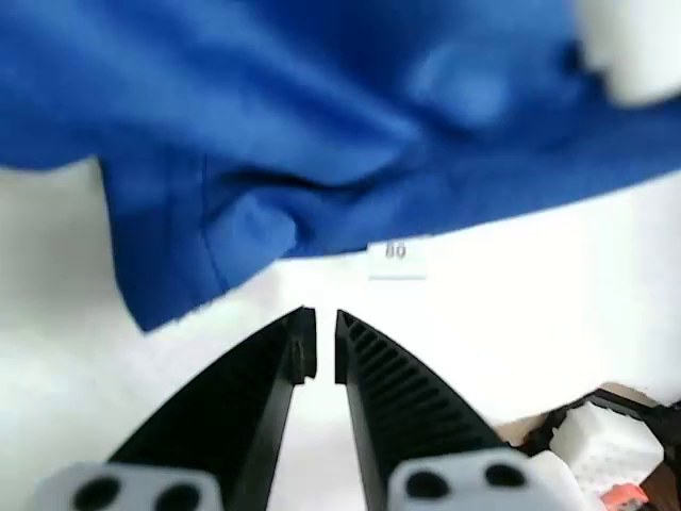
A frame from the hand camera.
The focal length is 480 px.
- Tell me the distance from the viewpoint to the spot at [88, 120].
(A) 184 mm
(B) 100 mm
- B
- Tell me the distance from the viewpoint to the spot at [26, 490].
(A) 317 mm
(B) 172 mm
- B
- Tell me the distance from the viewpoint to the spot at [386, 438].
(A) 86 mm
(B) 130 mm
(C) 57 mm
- A
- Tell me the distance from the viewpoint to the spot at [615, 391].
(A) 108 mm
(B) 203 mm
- B
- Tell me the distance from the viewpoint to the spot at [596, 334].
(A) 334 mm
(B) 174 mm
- B
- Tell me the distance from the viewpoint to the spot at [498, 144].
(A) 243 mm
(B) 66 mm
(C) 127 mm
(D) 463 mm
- C
